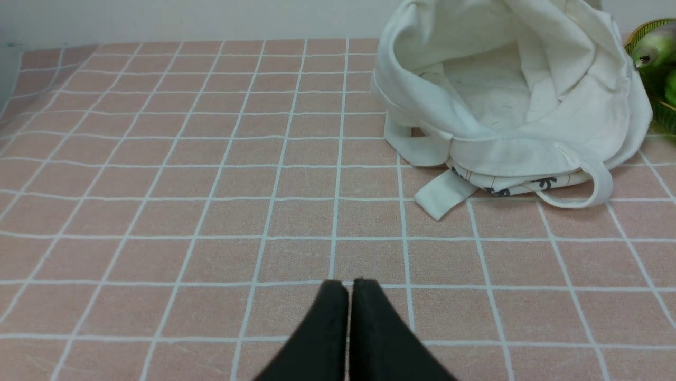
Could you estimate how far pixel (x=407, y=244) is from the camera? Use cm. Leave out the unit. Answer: 31.3
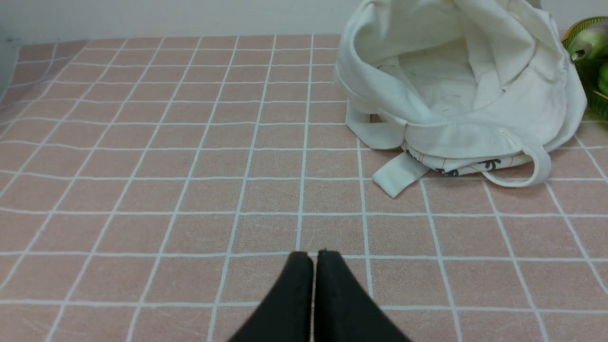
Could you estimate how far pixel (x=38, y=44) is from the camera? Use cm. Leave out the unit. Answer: 55.1
